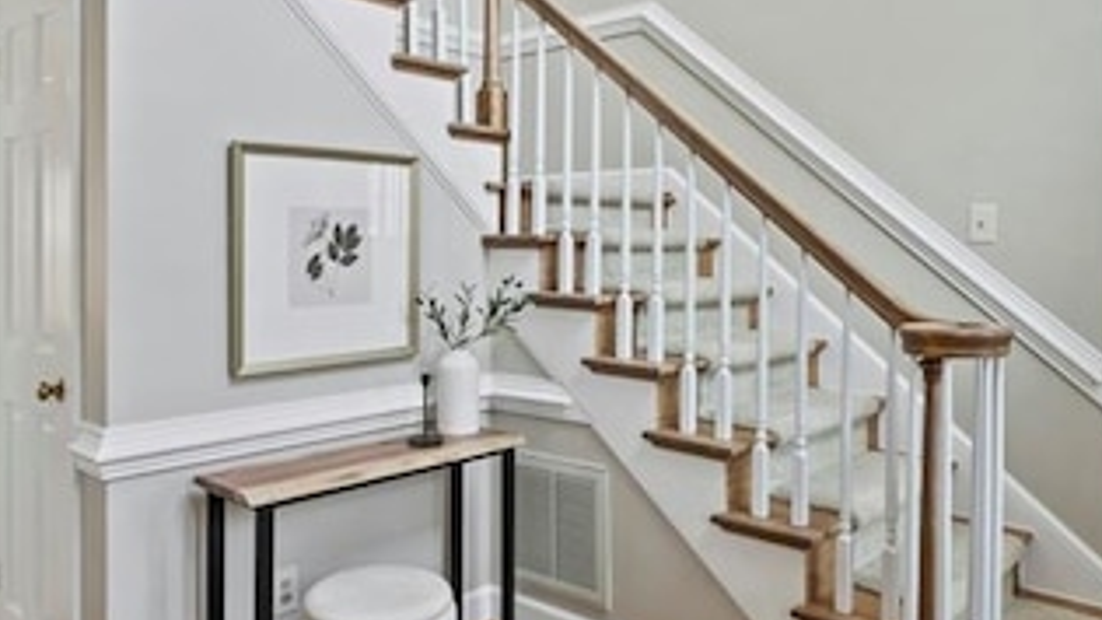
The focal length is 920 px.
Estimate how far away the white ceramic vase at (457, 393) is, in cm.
275.8
